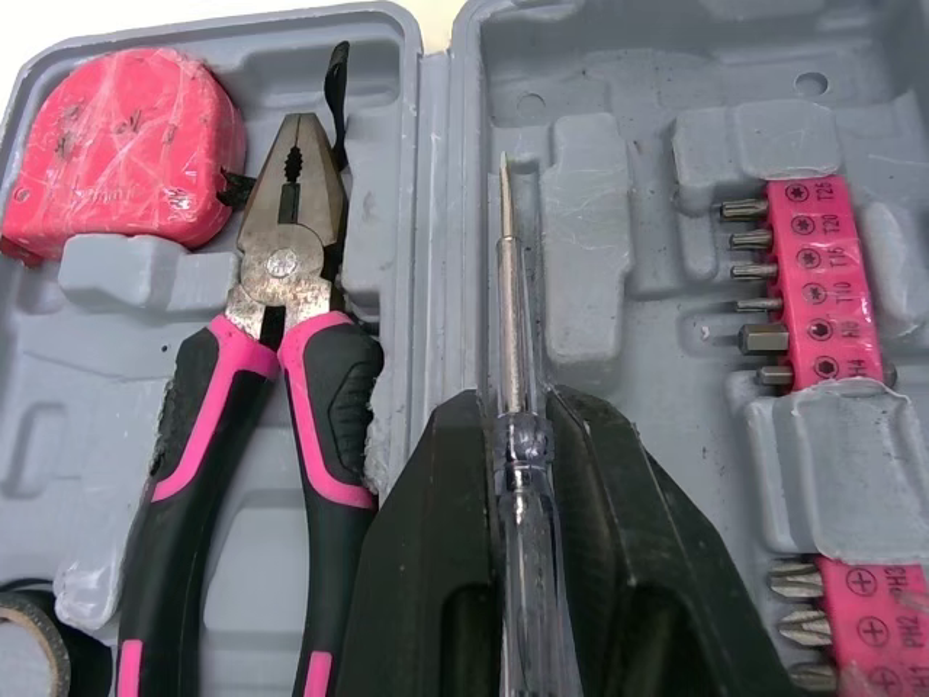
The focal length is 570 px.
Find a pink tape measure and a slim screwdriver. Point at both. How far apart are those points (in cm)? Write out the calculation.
Pink tape measure: at (118, 145), depth ≈ 14.7 cm
Slim screwdriver: at (507, 321), depth ≈ 11.5 cm
Offset in the image plane ≈ 11.0 cm
Depth offset = 14.7 − 11.5 = 3.2 cm
Total distance = √(offset in the image plane² + depth offset²) = √(11.0² + 3.2²) = 11.5 cm
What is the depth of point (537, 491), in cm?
8.4
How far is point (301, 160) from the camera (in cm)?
14.2
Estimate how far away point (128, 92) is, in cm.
15.1
